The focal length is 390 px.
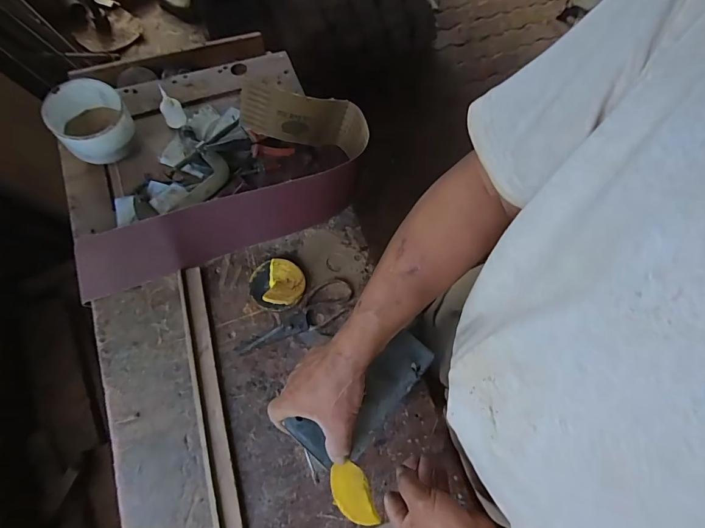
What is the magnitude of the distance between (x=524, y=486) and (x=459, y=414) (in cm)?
7.4

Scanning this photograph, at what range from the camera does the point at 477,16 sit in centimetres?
187.7

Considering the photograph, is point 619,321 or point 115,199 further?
point 115,199

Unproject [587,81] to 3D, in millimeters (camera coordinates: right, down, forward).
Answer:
(147, -115, 245)

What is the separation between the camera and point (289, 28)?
1.50 m

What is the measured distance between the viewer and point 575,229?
244 mm

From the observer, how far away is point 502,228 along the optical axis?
371mm

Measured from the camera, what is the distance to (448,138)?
1.92 m

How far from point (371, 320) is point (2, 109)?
1.37 m

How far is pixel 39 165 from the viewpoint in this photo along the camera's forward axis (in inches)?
46.39

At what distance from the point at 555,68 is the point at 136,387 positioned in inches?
26.32

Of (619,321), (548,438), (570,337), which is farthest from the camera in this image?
(548,438)

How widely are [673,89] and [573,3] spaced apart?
7.229ft

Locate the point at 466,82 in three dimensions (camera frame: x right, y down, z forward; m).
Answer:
(0.520, -0.827, 1.779)

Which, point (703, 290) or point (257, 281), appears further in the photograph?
point (257, 281)

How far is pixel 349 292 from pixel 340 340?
0.879 ft

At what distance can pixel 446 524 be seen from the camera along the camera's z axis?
39.9cm

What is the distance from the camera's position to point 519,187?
326mm

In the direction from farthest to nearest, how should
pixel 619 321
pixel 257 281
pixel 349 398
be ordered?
pixel 257 281
pixel 349 398
pixel 619 321

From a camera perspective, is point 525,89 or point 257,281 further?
point 257,281

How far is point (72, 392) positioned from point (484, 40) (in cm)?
216.1

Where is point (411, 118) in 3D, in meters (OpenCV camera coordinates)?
(0.285, -0.699, 1.873)

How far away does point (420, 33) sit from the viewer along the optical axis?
1.67 m
